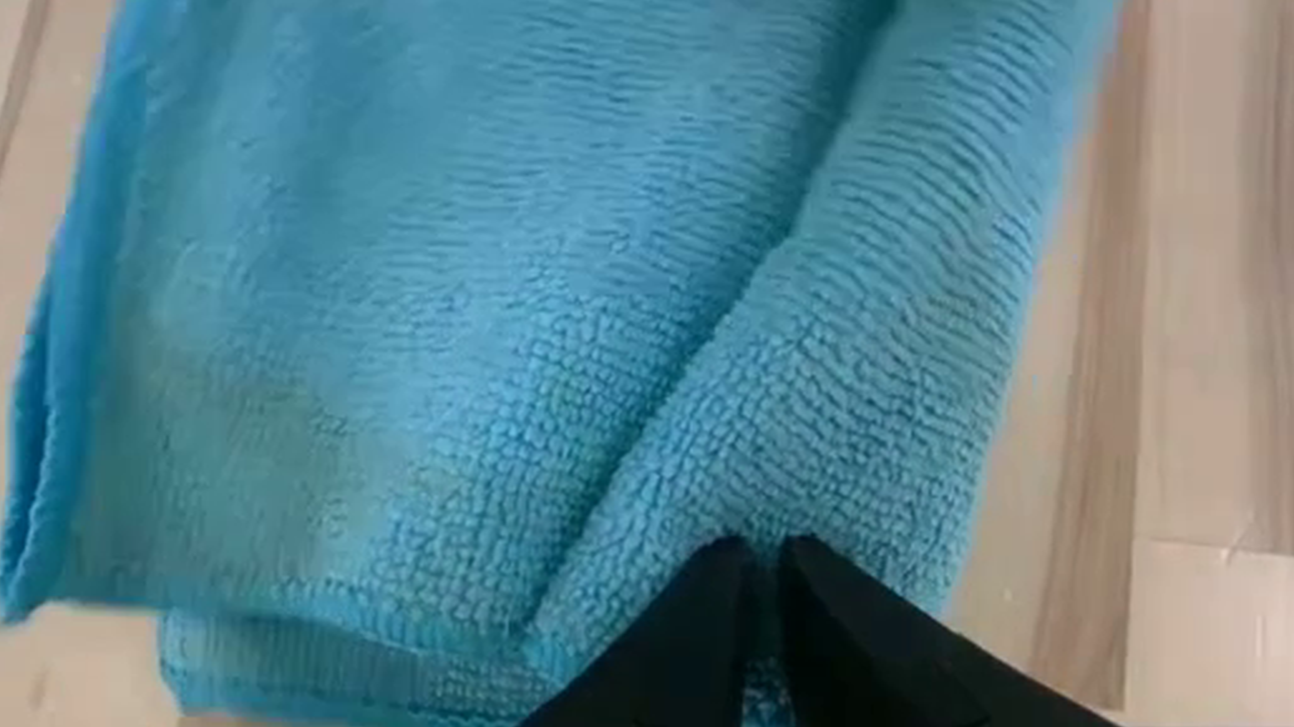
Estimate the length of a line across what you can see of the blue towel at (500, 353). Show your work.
Actual size ≈ 13.2 cm
Endpoints: (26, 353), (1013, 353)
Apparent size = 1013 - 26 = 987 px
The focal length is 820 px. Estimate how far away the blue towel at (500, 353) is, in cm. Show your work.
Depth = focal length × actual size / apparent size = 820 × 13.2 / 987 = 11.0 cm
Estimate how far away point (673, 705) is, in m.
0.062
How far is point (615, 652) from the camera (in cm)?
7.2
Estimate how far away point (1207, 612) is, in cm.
11.9
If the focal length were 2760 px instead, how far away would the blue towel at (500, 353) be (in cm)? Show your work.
Depth = focal length × actual size / apparent size = 2760 × 13.2 / 987 = 36.9 cm
